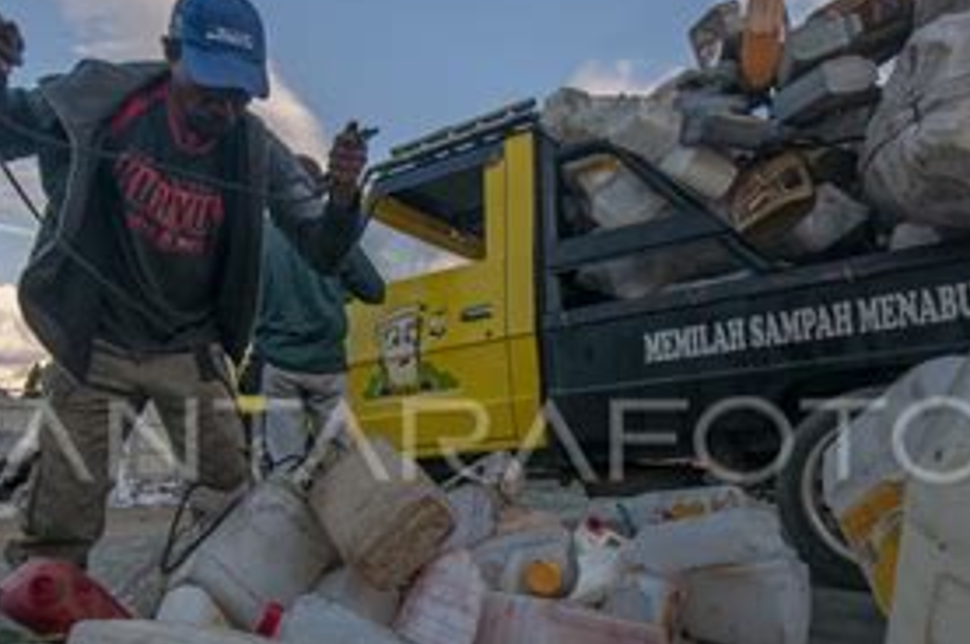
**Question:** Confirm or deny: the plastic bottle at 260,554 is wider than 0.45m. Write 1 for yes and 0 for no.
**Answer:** 0

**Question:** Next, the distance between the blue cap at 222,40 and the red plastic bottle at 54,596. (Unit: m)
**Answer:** About 0.94m.

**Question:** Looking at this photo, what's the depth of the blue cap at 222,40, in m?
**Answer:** About 1.64m.

